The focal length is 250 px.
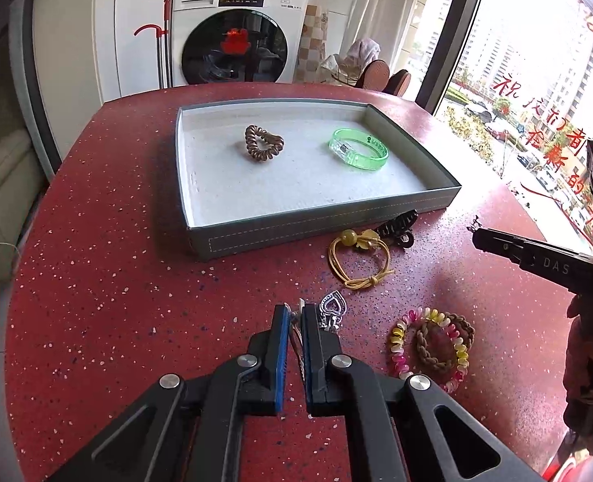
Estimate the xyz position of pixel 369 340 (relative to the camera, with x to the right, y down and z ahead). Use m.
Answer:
(0.050, 0.068, 0.157)

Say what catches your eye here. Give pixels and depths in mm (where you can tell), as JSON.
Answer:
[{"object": "silver heart charm", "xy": [332, 307], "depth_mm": 167}, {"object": "yellow cord hair tie", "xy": [358, 258]}, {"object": "grey tray", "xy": [321, 229], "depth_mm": 200}, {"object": "brown spiral hair tie", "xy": [262, 143]}, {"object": "green bangle", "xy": [358, 149]}, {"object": "washing machine", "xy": [232, 38], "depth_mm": 807}]

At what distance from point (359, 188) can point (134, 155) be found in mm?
263

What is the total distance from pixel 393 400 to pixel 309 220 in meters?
0.137

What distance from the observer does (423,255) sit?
0.215 metres

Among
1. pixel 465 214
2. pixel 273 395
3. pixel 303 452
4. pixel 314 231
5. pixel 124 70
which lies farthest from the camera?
pixel 124 70

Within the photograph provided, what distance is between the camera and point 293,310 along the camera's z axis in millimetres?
164

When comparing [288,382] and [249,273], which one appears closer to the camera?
[288,382]

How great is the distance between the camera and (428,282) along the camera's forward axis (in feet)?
0.643

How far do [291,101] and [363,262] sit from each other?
245 millimetres

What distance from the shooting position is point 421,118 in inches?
18.84

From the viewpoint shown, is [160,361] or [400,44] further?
[400,44]

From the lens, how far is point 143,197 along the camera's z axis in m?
0.205

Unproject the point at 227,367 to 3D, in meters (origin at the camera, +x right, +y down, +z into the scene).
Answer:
(-0.023, 0.042, 0.074)

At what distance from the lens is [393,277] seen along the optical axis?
0.193 meters

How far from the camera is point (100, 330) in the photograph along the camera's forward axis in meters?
0.127

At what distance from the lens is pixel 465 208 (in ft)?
0.932

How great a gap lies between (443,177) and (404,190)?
2.44 inches
